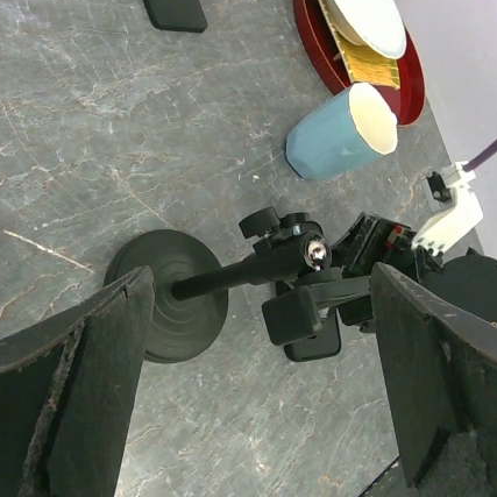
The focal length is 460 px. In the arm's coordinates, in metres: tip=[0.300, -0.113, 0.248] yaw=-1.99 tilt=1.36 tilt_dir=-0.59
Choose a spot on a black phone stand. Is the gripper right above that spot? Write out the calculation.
Black phone stand: at (171, 1)
Spot straight below the gripper: (57, 355)
Error right in the image ≈ 0.047 m
Error up in the image ≈ 0.366 m
Image right, in the arm's axes = (cos(yaw), sin(yaw)) = (cos(-1.99), sin(-1.99)) = (-0.407, -0.913)
Image up, in the arm's axes = (-sin(yaw), cos(yaw)) = (0.913, -0.407)
Move = error right × image right + error up × image up = 0.047 × (-0.407, -0.913) + 0.366 × (0.913, -0.407) = (0.315, -0.192) m
Goal = tip + move = (0.300, -0.113) + (0.315, -0.192) = (0.615, -0.305) m
Length of the move = √(0.315² + (-0.192)²) = 0.369 m
Lined up (within 0.02 m)? 0.369 ≥ 0.02, so no
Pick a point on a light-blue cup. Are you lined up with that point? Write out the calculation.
Light-blue cup: at (349, 130)
Spot straight below the gripper: (57, 355)
Error right in the image ≈ 0.215 m
Error up in the image ≈ 0.224 m
Image right, in the arm's axes = (cos(yaw), sin(yaw)) = (cos(-1.99), sin(-1.99)) = (-0.407, -0.913)
Image up, in the arm's axes = (-sin(yaw), cos(yaw)) = (0.913, -0.407)
Move = error right × image right + error up × image up = 0.215 × (-0.407, -0.913) + 0.224 × (0.913, -0.407) = (0.117, -0.287) m
Goal = tip + move = (0.300, -0.113) + (0.117, -0.287) = (0.417, -0.400) m
Length of the move = √(0.117² + (-0.287)²) = 0.310 m
Lined up (within 0.02 m)? 0.310 ≥ 0.02, so no
